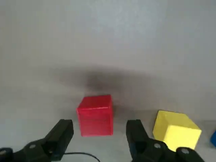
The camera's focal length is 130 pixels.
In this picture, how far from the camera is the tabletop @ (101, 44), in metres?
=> The tabletop @ (101, 44) sits about 0.21 m away.
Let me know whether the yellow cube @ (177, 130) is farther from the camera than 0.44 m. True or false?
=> false
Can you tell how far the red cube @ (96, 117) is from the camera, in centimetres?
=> About 19 cm from the camera.
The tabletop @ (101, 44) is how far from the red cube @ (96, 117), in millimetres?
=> 115 mm or so.
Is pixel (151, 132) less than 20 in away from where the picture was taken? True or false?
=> true
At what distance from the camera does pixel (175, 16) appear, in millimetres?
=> Its depth is about 194 mm.
